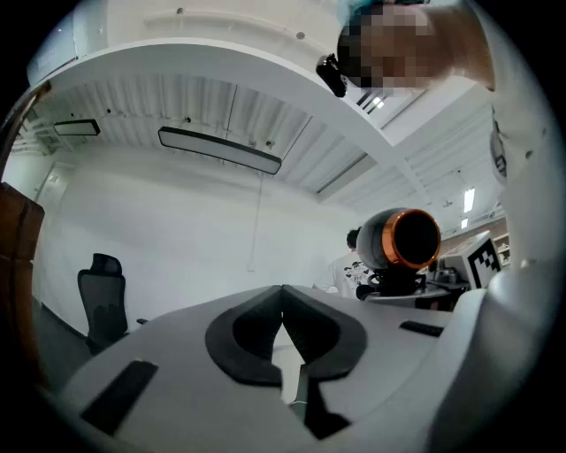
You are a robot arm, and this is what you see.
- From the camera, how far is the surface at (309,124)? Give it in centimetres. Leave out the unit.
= 108.4
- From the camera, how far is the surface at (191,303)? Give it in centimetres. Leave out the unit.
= 101.4
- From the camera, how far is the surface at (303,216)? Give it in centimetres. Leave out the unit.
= 188.6
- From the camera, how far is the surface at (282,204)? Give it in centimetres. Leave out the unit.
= 180.2
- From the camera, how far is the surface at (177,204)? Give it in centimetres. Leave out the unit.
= 124.4
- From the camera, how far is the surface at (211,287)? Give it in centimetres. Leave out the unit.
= 114.9
